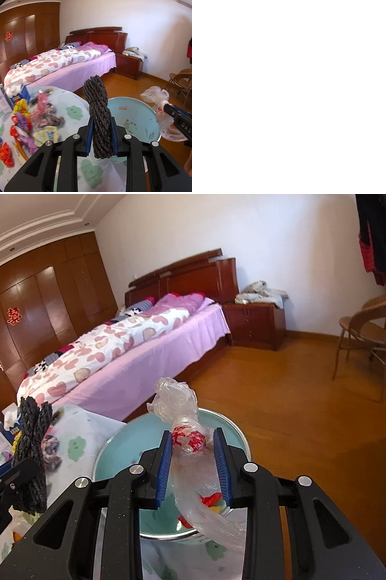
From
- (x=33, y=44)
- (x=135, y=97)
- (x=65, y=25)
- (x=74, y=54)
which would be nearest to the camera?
(x=74, y=54)

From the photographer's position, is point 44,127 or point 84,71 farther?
point 84,71

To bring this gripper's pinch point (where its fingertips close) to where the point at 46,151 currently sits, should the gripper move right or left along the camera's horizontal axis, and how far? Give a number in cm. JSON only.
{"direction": "left", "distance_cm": 4.7}

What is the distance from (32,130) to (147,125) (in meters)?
0.408

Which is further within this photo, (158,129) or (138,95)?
(138,95)

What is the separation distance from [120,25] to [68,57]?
1.544 m

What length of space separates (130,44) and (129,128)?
1.990m

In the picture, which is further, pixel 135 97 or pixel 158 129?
pixel 135 97

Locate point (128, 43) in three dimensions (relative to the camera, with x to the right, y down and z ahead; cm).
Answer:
(72.2, -122.3, 176.0)

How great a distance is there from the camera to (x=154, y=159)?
0.044 m

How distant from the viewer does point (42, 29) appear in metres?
2.236

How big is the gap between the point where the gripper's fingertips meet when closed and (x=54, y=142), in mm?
128

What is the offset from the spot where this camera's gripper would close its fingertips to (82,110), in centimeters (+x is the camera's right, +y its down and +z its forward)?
(-4.8, 0.9, 14.4)

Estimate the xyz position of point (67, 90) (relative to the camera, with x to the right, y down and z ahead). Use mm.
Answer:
(-360, -72, 1117)

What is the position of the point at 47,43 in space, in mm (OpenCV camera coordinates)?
(-1884, -2000, 2735)

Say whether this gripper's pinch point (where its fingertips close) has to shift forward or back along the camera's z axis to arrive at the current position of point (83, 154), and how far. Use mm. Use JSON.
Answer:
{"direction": "back", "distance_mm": 69}

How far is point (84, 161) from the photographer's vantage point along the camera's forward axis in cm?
15.2

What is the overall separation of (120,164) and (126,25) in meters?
2.345

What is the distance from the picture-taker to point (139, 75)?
72.31 inches

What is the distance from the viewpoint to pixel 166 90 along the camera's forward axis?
1.420 metres

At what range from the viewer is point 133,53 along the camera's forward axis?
1561 millimetres

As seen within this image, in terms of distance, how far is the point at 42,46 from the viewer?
2.615 meters

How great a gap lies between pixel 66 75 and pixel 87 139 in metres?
1.054

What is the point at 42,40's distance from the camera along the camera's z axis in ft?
8.145

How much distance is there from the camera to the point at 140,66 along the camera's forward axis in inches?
64.31

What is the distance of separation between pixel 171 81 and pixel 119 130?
5.961 ft

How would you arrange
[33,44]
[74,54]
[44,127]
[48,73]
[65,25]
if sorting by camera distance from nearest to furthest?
[44,127] → [48,73] → [74,54] → [33,44] → [65,25]
